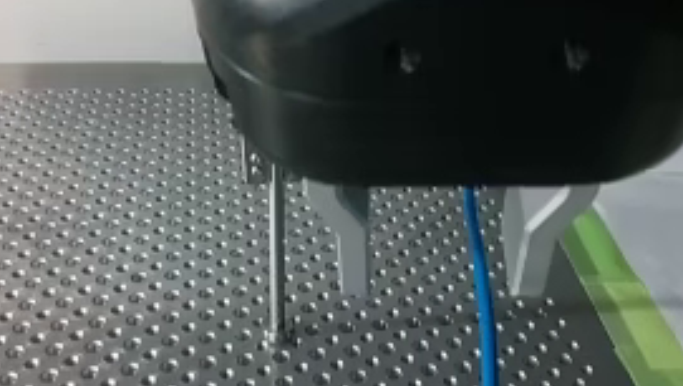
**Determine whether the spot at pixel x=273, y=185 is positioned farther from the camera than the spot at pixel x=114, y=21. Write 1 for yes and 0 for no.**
0

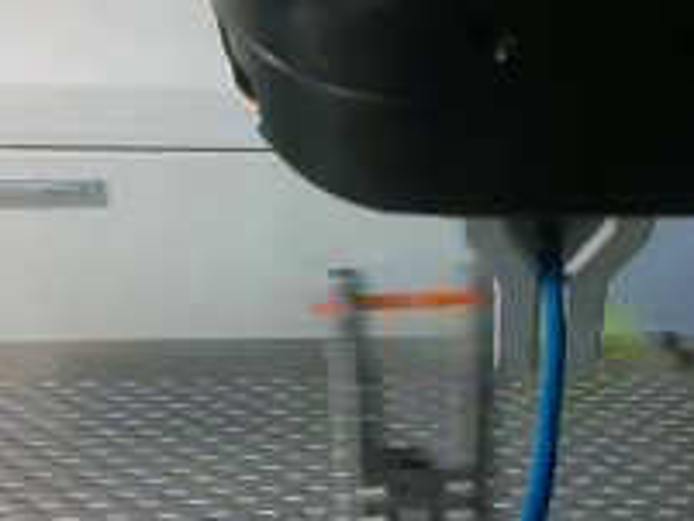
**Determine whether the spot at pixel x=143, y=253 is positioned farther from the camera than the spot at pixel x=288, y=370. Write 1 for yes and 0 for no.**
1

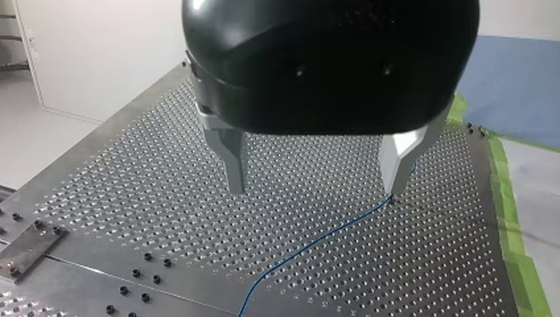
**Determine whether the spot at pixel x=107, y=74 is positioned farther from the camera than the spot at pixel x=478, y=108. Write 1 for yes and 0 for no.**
1

